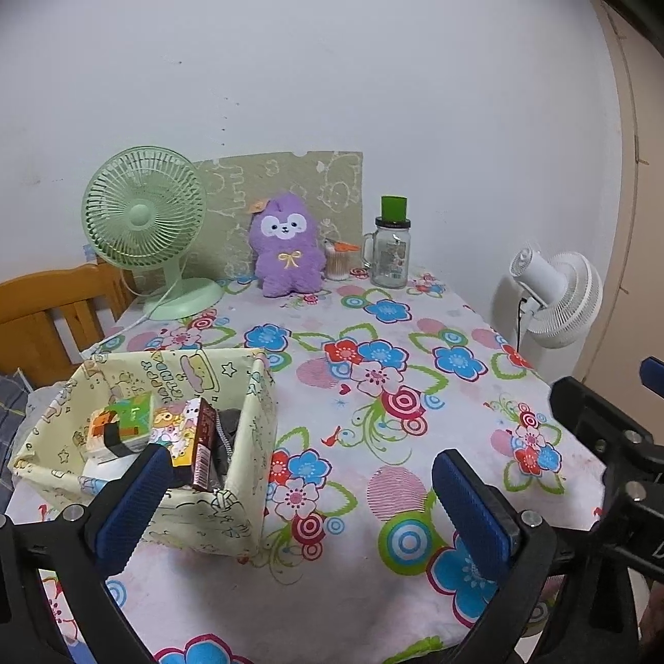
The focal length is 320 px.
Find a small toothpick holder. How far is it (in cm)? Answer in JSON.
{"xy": [338, 260], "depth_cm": 64.0}
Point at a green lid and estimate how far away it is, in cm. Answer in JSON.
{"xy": [394, 209], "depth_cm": 54.2}
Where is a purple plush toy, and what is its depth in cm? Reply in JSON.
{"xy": [287, 252], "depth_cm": 57.9}
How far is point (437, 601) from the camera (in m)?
0.17
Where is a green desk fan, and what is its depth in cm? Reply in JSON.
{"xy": [145, 220], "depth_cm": 41.3}
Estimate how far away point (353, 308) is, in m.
0.55
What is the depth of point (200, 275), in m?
0.71
